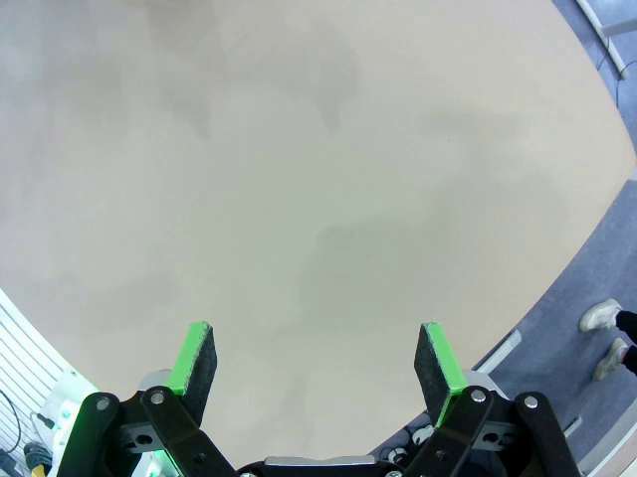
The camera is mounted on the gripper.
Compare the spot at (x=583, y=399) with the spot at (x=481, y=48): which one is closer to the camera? The spot at (x=481, y=48).
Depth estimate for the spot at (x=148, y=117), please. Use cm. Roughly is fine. 25 cm.
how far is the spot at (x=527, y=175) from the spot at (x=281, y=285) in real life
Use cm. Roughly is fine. 25 cm.
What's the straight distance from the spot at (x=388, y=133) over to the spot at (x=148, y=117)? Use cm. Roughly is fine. 19 cm.
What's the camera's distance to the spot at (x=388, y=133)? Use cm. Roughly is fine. 27 cm.
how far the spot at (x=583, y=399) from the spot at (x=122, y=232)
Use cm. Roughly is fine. 230 cm.
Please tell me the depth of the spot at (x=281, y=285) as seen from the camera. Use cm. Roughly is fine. 29 cm.
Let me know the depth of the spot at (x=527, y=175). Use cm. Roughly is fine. 30 cm.
